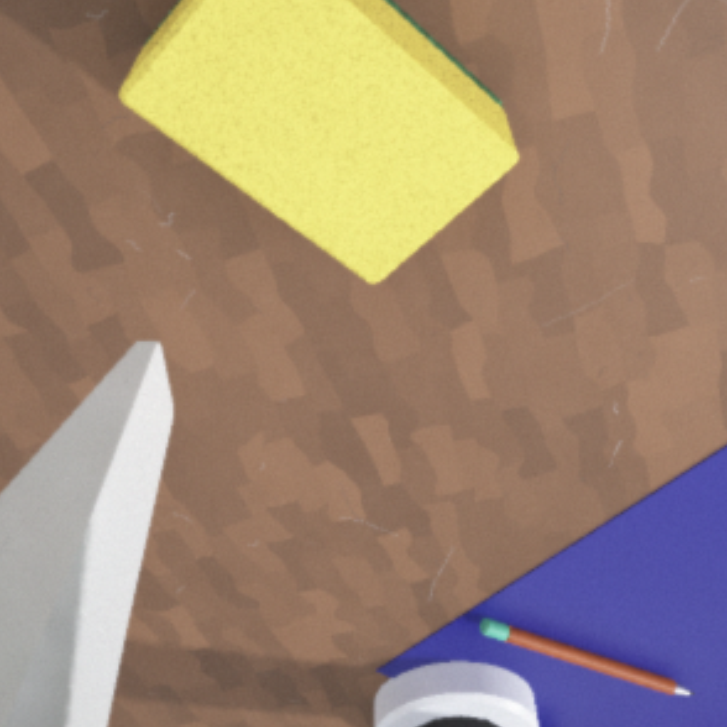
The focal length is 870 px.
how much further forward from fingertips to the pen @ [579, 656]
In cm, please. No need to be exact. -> 13
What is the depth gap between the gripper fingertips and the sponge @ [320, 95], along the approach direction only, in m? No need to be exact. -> 0.11
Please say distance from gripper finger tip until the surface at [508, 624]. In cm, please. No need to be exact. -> 34
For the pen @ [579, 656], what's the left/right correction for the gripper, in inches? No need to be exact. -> 4 to the right
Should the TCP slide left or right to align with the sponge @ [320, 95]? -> left
